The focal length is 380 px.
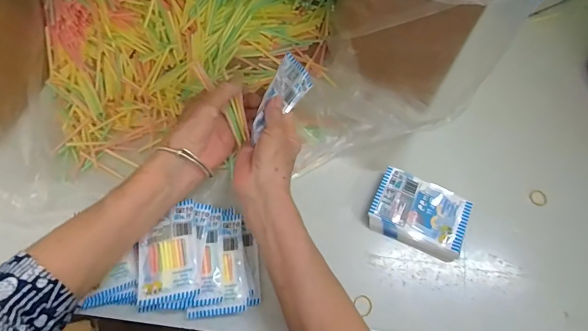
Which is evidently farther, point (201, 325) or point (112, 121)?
point (112, 121)

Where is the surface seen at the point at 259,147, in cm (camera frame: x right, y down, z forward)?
(-3.5, -1.8, 37.4)

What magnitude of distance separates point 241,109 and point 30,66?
261 millimetres

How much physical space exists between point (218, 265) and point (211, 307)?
43mm

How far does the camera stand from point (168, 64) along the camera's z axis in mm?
501

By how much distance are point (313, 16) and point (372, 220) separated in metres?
0.284

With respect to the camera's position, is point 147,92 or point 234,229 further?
point 147,92

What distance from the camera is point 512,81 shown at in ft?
2.111

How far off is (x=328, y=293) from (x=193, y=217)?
0.566ft

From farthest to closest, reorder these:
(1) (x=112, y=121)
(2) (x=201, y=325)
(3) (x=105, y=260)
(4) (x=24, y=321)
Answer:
(1) (x=112, y=121)
(2) (x=201, y=325)
(3) (x=105, y=260)
(4) (x=24, y=321)

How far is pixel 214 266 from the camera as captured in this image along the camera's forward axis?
40.5 centimetres

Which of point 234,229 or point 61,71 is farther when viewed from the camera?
point 61,71

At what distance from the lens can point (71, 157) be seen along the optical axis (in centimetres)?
47.3

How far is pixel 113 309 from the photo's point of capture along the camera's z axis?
0.411 meters

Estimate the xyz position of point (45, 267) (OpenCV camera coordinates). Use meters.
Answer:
(-0.213, 0.087, 0.321)

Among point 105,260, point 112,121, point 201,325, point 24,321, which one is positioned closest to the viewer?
point 24,321

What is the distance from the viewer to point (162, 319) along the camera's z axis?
1.349 feet

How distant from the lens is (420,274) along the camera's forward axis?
43.0cm

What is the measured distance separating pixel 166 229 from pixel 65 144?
7.40 inches

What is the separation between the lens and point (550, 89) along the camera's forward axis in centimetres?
59.6

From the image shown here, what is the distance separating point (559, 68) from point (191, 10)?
55.5 cm

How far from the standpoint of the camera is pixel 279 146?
0.369 m

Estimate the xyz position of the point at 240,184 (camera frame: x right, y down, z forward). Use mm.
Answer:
(-53, 19, 371)
